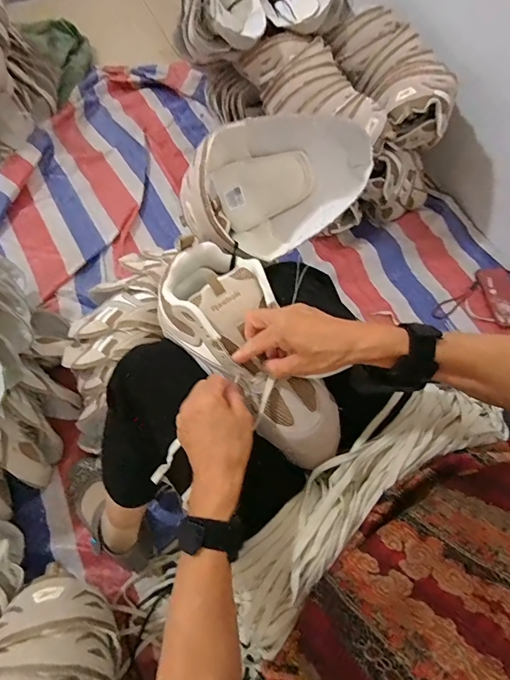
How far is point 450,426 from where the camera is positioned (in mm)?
421

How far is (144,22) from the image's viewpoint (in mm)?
1491

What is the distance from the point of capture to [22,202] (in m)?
1.052

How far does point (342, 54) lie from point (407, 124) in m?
0.233

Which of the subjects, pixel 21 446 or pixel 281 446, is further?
pixel 21 446

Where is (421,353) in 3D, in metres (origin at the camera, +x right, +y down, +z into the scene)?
(0.144, 0.012, 0.343)

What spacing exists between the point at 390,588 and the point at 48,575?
489 millimetres

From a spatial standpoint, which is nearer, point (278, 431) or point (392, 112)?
point (278, 431)

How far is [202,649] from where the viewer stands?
10.69 inches

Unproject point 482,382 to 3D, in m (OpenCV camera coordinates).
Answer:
(0.195, 0.037, 0.341)

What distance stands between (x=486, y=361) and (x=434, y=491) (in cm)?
12.3

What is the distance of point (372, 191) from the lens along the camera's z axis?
889 mm

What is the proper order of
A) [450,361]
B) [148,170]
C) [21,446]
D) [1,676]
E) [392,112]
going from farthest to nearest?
[148,170], [392,112], [21,446], [1,676], [450,361]

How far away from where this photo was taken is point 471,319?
2.912 ft

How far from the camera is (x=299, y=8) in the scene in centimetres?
91.1

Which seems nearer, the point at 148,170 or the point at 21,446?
the point at 21,446

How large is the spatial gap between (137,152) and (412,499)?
3.743ft

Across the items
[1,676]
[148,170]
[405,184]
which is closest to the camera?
[1,676]

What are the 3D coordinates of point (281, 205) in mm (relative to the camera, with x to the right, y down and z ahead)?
(37, -186, 554)

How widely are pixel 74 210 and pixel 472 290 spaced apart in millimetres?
1011

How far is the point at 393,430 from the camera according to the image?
0.425 meters

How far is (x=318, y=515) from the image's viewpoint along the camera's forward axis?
397mm

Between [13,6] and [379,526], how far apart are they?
224.7 cm
